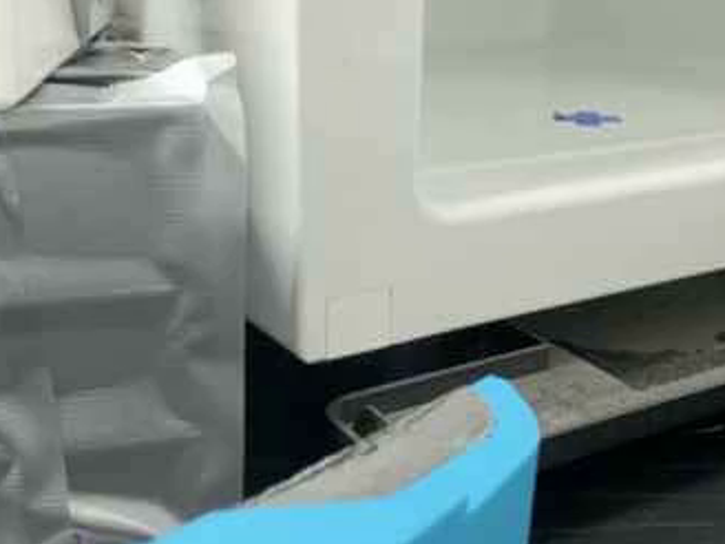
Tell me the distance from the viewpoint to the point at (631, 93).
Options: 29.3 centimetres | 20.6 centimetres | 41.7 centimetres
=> 41.7 centimetres
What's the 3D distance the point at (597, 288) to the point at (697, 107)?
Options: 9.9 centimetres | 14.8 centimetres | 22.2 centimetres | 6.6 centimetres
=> 14.8 centimetres
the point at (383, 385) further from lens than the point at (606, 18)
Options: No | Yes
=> No
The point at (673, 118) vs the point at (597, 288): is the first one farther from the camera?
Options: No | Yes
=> Yes
